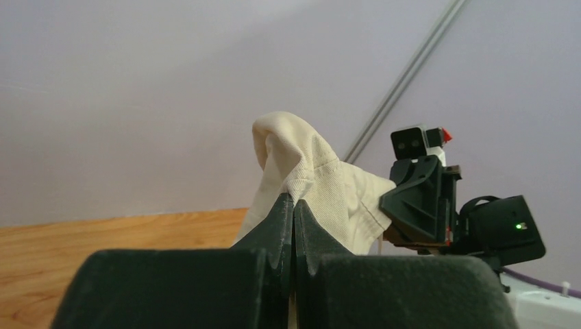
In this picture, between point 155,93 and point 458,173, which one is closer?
point 458,173

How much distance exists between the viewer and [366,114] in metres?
0.850

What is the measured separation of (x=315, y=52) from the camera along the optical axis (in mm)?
592

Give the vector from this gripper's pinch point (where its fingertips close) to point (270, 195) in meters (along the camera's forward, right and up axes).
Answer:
(0.013, -0.013, 0.003)

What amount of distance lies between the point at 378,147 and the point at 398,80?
7.77 inches

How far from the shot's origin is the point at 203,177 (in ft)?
2.053

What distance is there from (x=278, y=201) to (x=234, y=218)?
0.617 metres

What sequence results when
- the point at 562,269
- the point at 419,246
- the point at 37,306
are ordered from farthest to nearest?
the point at 562,269, the point at 37,306, the point at 419,246

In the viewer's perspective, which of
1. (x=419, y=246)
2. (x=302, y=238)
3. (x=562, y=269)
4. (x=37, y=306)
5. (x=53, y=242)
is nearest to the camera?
(x=302, y=238)

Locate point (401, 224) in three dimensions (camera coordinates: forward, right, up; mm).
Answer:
(274, 99, -53)

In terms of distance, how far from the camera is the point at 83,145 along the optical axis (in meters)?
0.435

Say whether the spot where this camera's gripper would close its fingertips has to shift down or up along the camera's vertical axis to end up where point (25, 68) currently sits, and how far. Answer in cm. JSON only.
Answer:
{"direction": "up", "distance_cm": 13.4}

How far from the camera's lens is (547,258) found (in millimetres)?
616

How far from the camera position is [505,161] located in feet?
2.190

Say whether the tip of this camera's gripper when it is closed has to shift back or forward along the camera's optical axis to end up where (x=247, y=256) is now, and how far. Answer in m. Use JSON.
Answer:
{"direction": "back", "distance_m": 0.113}

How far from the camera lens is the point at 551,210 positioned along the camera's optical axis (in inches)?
24.11

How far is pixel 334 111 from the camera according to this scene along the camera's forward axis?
2.462ft

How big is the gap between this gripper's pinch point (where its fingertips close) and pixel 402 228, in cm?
17.1

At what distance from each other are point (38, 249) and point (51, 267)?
0.130ft

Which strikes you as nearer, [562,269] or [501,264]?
[501,264]

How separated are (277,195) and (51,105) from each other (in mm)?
392

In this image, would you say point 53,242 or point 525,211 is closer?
point 525,211

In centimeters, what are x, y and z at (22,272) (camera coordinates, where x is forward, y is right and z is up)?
(40.5, -37.8, -14.5)

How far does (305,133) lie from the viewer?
16.9 cm

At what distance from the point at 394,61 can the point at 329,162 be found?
69.1 cm

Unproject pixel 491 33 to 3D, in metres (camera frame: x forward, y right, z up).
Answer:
(0.694, 0.465, 0.319)

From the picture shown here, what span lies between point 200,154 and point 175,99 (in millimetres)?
135
